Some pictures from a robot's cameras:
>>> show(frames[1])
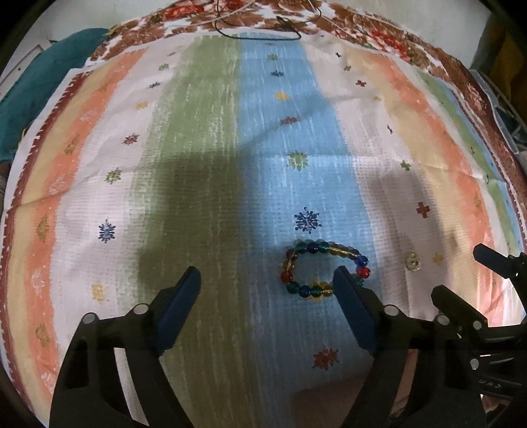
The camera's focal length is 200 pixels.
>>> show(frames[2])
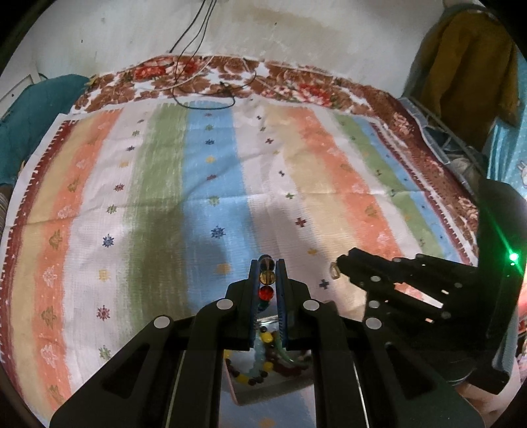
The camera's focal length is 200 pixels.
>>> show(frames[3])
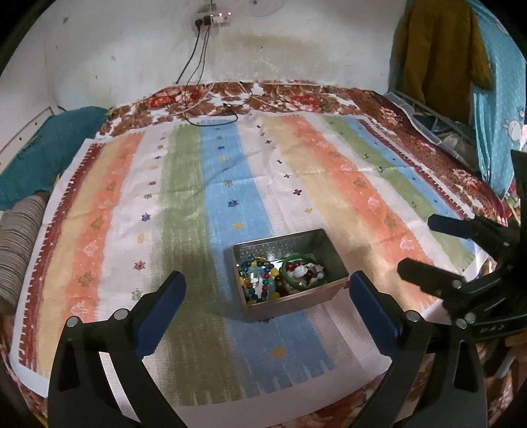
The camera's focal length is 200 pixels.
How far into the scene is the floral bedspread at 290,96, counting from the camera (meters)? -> approx. 0.845 metres
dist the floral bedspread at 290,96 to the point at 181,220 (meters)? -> approx. 0.809 metres
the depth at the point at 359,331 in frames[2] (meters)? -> approx. 0.064 metres
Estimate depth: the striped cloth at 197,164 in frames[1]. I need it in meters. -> approx. 0.179 metres
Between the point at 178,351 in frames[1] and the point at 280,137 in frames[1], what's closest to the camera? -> the point at 178,351 in frames[1]
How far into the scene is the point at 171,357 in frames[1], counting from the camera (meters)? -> approx. 0.112 metres
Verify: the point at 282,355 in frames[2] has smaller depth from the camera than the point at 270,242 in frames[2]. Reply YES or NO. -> YES
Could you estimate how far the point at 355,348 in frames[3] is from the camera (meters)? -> approx. 0.215 metres
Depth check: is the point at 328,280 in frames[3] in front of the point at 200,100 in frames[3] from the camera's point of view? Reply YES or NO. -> YES
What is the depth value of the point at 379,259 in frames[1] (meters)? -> approx. 0.156 metres
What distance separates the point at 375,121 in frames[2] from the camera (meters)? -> approx. 0.769 metres
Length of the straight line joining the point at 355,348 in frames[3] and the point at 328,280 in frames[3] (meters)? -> approx. 0.114 metres
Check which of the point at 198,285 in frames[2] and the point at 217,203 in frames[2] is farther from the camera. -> the point at 217,203 in frames[2]
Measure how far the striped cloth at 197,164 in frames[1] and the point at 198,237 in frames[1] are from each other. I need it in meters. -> approx. 0.071 metres
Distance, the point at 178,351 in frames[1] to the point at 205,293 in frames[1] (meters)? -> approx. 0.052 metres
